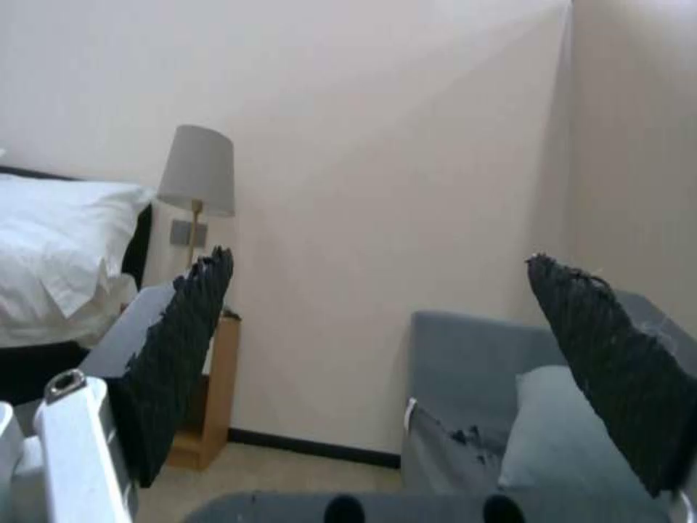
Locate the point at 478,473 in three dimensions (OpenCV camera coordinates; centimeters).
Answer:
(27.2, 33.7, 74.6)

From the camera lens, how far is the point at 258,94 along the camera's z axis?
1.800 meters

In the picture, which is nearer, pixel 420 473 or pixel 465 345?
pixel 420 473

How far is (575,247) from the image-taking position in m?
1.727

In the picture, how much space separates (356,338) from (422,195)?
637 millimetres

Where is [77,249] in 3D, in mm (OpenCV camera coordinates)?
(-879, -30, 1131)

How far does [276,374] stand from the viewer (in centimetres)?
169.1

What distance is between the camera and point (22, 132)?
69.03 inches

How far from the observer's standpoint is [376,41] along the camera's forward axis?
72.26 inches

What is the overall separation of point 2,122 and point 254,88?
49.07 inches

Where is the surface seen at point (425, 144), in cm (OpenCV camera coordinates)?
(38.6, -45.0, 181.0)

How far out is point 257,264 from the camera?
174.1 cm

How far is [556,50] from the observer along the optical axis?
187.5 centimetres

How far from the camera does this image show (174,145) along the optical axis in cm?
146.6

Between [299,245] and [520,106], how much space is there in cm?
127.1

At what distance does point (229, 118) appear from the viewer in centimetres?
179.0

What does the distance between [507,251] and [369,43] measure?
42.10 inches

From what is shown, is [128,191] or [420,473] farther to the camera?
[128,191]

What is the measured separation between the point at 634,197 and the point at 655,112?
24.3 centimetres

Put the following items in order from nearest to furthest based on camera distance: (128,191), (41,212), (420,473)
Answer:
(420,473), (41,212), (128,191)

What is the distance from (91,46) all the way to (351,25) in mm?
1321

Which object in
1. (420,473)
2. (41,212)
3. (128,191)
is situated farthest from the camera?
(128,191)

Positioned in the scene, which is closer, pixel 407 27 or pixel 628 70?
pixel 628 70
